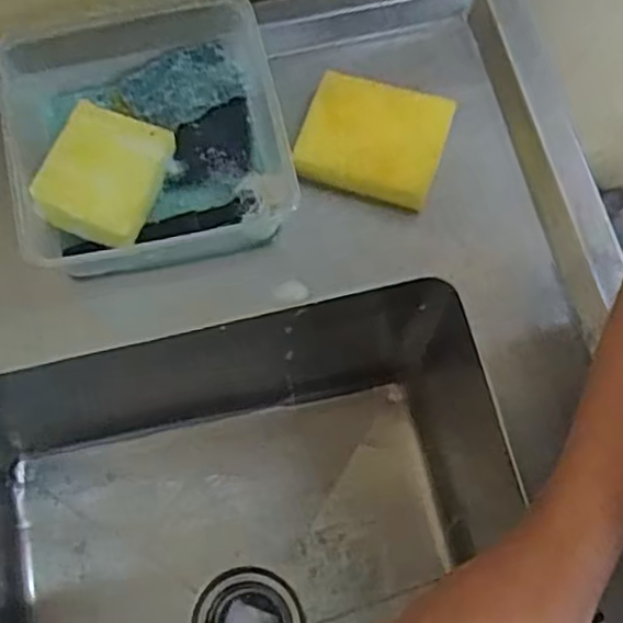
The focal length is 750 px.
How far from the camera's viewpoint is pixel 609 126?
1.014 meters

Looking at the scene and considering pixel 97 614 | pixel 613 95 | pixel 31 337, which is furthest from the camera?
pixel 613 95

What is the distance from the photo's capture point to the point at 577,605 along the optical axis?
0.342 meters

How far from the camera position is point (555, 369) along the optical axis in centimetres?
54.5

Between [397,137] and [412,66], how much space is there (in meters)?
0.092

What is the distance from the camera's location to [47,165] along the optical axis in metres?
0.527

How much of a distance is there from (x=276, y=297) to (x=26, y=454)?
0.390 meters

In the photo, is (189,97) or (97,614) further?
(97,614)

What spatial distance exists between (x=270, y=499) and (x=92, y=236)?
1.252 ft

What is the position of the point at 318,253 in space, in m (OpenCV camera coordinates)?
(0.005, -0.044, 0.569)

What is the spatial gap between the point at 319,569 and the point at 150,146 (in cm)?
47.3

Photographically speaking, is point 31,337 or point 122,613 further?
point 122,613

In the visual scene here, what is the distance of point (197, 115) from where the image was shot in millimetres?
584

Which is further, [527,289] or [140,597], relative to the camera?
[140,597]

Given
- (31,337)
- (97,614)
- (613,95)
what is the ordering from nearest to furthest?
(31,337), (97,614), (613,95)

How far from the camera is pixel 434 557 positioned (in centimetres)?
79.0

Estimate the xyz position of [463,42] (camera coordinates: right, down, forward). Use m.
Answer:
(0.127, -0.226, 0.637)

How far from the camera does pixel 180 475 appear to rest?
79.8 cm

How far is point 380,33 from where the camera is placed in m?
0.631

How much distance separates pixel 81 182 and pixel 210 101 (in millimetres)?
124

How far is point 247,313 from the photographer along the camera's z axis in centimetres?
55.4

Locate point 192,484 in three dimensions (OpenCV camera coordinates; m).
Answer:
(-0.128, 0.185, 0.797)

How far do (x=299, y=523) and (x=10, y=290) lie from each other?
15.91 inches
